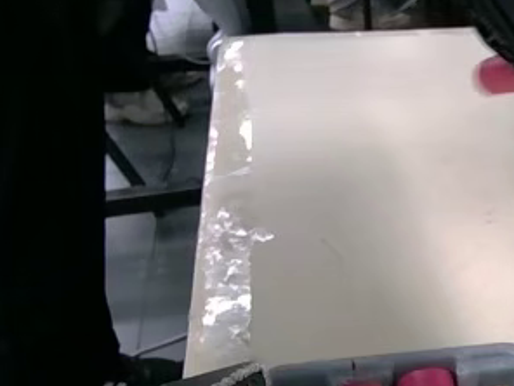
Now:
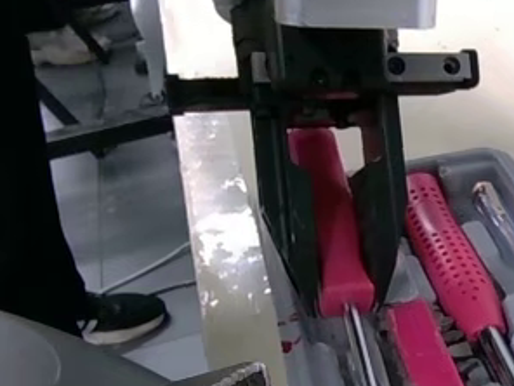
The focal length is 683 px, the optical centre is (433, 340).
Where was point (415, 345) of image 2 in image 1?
out of view
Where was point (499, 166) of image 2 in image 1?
out of view
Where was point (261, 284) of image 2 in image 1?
out of view
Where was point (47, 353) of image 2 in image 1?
out of view
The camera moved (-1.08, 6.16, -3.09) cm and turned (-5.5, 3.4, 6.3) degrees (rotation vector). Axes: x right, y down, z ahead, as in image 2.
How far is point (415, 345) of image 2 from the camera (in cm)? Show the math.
Same point in image 1: out of view, so can't triangulate
Estimated depth ≈ 23.8 cm
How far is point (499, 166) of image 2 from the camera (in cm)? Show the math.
Same point in image 1: out of view, so can't triangulate
Estimated depth ≈ 30.9 cm
